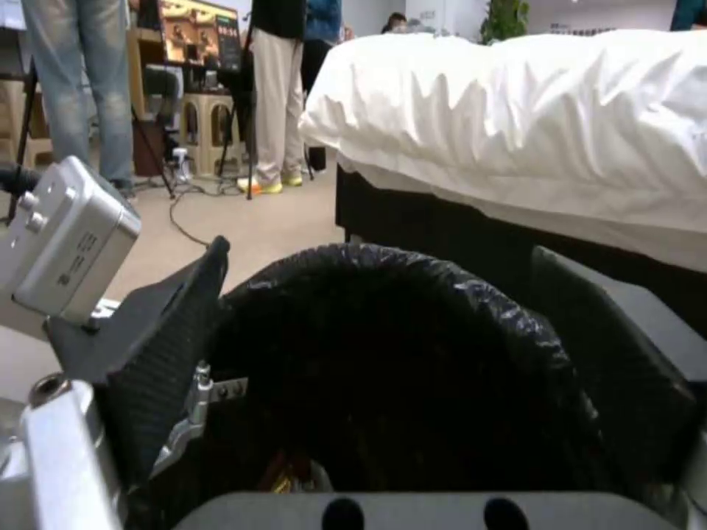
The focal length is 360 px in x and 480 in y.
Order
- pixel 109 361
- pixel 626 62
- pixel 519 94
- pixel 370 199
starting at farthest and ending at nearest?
pixel 370 199, pixel 519 94, pixel 626 62, pixel 109 361

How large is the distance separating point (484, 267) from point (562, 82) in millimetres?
284

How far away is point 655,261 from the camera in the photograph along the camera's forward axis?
52.5 cm

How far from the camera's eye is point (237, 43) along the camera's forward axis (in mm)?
2412

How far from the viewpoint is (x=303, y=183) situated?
240.7cm

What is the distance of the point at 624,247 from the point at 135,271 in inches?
50.37

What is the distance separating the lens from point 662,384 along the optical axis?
0.073 metres

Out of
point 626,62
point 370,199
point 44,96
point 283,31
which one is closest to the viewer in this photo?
point 626,62

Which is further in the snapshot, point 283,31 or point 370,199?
point 283,31

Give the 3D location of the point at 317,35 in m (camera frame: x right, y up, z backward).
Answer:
(-0.253, 1.169, -2.414)

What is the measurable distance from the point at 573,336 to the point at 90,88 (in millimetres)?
1902

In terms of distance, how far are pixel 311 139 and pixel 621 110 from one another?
0.602 m

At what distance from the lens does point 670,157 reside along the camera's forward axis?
1.496 feet

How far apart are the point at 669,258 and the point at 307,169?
243.0cm

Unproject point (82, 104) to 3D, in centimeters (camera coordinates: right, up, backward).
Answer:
(-110.4, 49.6, -144.6)

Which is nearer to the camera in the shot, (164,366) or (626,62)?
(164,366)

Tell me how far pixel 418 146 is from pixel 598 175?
0.299 metres

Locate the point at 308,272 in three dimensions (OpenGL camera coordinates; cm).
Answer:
(-2.3, -0.2, -18.3)

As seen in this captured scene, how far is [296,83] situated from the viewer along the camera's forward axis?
6.911 ft

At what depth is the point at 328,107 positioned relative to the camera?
81.4 centimetres

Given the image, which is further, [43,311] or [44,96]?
[44,96]

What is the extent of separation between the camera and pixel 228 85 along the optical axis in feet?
7.716

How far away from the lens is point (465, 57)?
64.6cm
